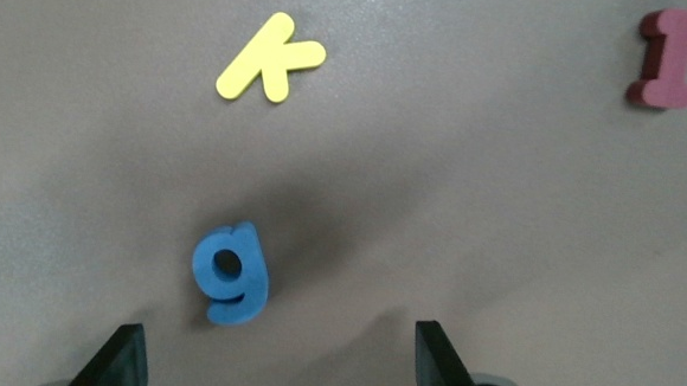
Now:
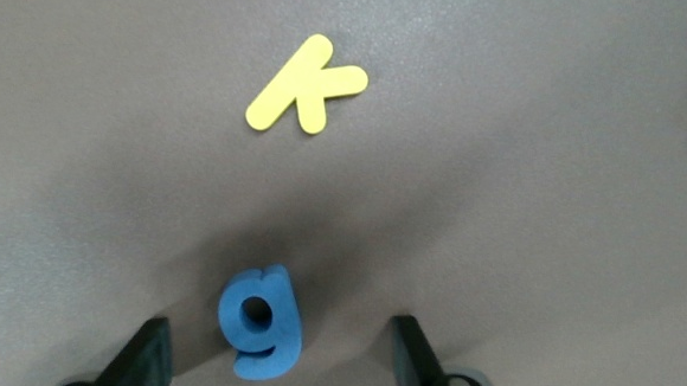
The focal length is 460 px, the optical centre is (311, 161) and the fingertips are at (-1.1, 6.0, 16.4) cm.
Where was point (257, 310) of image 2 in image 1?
[227, 261]
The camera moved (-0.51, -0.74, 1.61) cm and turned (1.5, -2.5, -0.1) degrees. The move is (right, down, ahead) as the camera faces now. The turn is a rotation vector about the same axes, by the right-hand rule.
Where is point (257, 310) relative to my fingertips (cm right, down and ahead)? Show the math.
In image 1: (227, 261)
Lens distortion: small
With the camera's turn undone = (227, 261) rotated by (-1.5, 2.5, 0.1) degrees = (247, 273)
Disparity in y = 273 - 310 = -37 px
Pixels from centre = 273 - 161 = 112 px
Depth = (focal length * move down - pixels from centre * move ahead) / disparity = (460 * (-0.74) - 112 * 1.61) / (-37) = (-340.4 - 180.32) / (-37) = -520.72 / (-37) = 14.1 cm
Right of the camera = (x - centre x) * depth / focal length = (257 - 311) * 14.1 / 460 = -1.7 cm
Down from the camera = (y - centre y) * depth / focal length = (310 - 161) * 14.1 / 460 = 4.6 cm
From the fingertips = (right, down, depth) - fingertips = (-1.7, 4.6, 14.1) - (-1.1, 6.0, 16.4) = (-0.6, -1.4, -2.3) cm
Between the fingers? maybe
